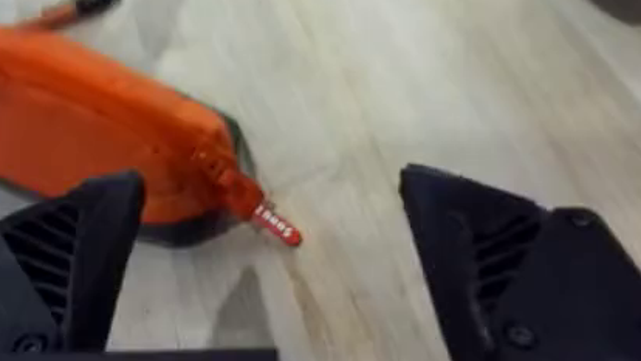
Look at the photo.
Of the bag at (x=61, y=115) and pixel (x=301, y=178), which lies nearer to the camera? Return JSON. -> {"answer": "bag at (x=61, y=115)"}
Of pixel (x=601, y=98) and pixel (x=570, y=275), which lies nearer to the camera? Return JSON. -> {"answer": "pixel (x=570, y=275)"}
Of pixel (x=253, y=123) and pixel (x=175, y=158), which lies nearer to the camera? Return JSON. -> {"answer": "pixel (x=175, y=158)"}
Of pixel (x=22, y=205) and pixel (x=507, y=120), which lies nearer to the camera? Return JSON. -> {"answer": "pixel (x=507, y=120)"}
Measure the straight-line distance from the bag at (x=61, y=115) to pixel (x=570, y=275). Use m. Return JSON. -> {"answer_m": 0.211}
